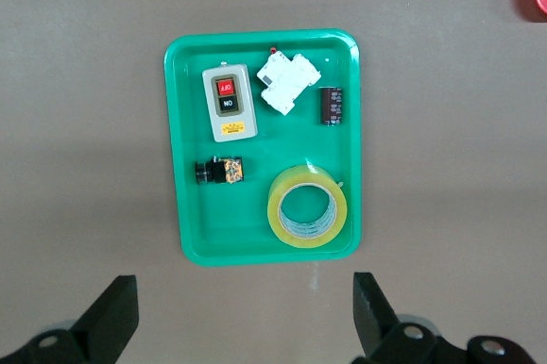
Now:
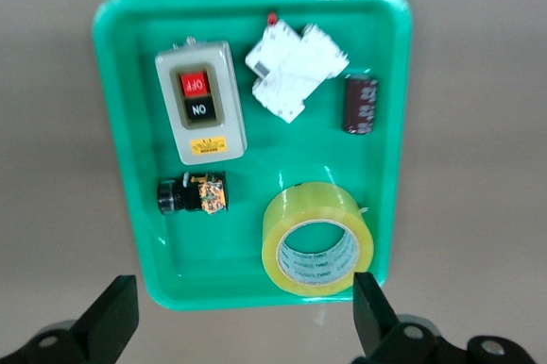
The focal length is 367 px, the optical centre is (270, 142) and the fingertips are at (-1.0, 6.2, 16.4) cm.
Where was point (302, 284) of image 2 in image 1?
[297, 237]
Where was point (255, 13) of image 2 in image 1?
[263, 49]
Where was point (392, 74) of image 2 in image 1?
[350, 84]
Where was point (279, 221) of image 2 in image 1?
[279, 185]
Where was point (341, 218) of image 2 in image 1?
[322, 183]
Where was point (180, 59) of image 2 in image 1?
[218, 72]
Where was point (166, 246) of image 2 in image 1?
[197, 215]
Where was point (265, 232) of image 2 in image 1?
[269, 195]
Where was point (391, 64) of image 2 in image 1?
[349, 78]
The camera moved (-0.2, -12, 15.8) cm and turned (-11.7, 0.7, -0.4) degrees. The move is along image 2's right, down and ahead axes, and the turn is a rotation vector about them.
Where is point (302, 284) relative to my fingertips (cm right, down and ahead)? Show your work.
Match in image 1: (297, 237)
Lens distortion: small
Corrected for the turn = (297, 237) rotated by (11.7, -0.7, 0.4) degrees = (291, 160)
Disparity in y = 160 − 284 = -124 px
Pixels from centre = 160 − 142 = 18 px
Depth = (focal length × move down − pixels from centre × move ahead) / disparity = (367 × (-12) − 18 × 15.8) / (-124) = (-4404 − 284.4) / (-124) = -4688.4 / (-124) = 37.8 cm
Right of the camera = (x − centre x) × depth / focal length = (302 − 270) × 37.8 / 367 = 3.3 cm
Down from the camera = (y − centre y) × depth / focal length = (284 − 142) × 37.8 / 367 = 14.6 cm
From the fingertips = (right, down, depth) − fingertips = (3.3, 14.6, 37.8) − (-1.0, 6.2, 16.4) = (4.3, 8.4, 21.4) cm
Between the fingers? no
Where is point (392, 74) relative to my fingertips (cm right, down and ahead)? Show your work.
Match in image 1: (350, 84)
Lens distortion: small
Corrected for the turn = (350, 84) rotated by (11.7, -0.7, 0.4) degrees = (350, 4)
Disparity in y = 4 − 74 = -70 px
Pixels from centre = 4 − 142 = -138 px
Depth = (focal length × move down − pixels from centre × move ahead) / disparity = (367 × (-12) − (-138) × 15.8) / (-70) = (-4404 − (-2180.4)) / (-70) = -2223.6 / (-70) = 31.8 cm
Right of the camera = (x − centre x) × depth / focal length = (392 − 270) × 31.8 / 367 = 10.6 cm
Down from the camera = (y − centre y) × depth / focal length = (74 − 142) × 31.8 / 367 = -5.9 cm
From the fingertips = (right, down, depth) − fingertips = (10.6, -5.9, 31.8) − (-1.0, 6.2, 16.4) = (11.6, -12.1, 15.4) cm
Between the fingers? no
